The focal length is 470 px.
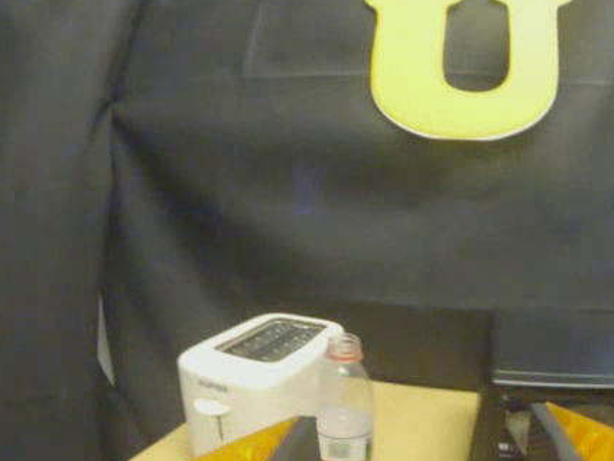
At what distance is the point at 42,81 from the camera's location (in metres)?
0.706

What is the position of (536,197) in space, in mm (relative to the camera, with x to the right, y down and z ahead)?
(357, -58, 659)

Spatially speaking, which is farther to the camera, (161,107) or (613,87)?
(161,107)

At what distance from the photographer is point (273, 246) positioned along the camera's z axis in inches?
32.34

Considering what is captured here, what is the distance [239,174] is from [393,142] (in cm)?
29.0

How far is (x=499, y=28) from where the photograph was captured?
2.174 ft

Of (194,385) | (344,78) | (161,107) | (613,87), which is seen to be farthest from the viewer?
(161,107)

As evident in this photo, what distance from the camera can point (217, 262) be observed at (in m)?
0.883

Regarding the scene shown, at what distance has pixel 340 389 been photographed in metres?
0.421

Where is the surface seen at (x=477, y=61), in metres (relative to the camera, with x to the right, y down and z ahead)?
(0.272, -0.321, 0.682)

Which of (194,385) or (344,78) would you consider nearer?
(194,385)

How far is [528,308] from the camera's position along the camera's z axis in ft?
2.210

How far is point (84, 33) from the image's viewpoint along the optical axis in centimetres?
76.6

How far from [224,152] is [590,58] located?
672 mm

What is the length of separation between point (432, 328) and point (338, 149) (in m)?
0.380

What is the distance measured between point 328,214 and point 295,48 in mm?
351

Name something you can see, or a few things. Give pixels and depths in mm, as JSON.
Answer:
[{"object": "bottle", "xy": [346, 419], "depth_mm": 424}]

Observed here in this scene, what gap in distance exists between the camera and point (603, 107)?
0.603 metres
